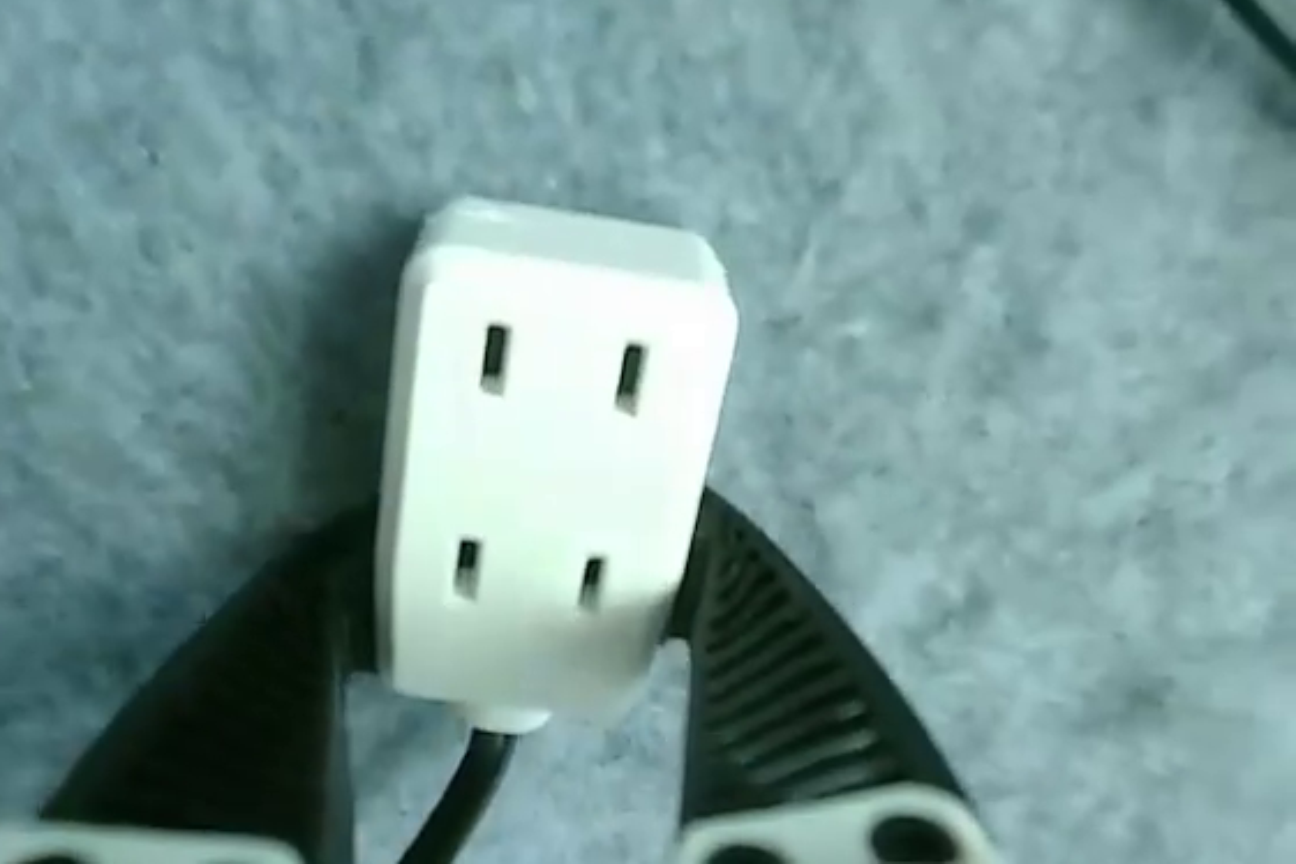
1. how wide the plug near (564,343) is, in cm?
About 2.9 cm
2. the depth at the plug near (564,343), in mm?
About 89 mm
